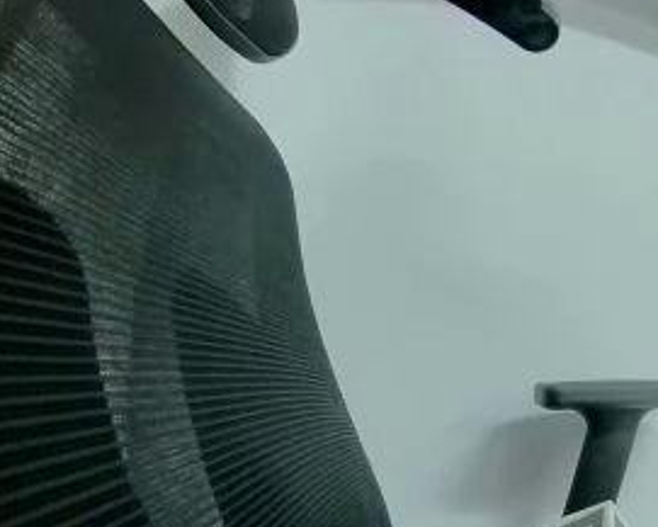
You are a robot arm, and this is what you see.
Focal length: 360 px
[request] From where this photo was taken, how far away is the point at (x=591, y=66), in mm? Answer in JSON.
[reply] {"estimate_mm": 487}
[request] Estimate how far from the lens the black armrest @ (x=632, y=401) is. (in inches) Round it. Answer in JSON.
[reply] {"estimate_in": 10}
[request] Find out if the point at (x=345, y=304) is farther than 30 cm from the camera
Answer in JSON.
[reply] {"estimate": true}
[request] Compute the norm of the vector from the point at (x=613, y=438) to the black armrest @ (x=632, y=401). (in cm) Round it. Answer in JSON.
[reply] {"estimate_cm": 5}
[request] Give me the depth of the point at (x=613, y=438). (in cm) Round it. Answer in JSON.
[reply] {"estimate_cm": 26}
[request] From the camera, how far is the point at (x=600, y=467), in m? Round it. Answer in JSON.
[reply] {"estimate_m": 0.26}
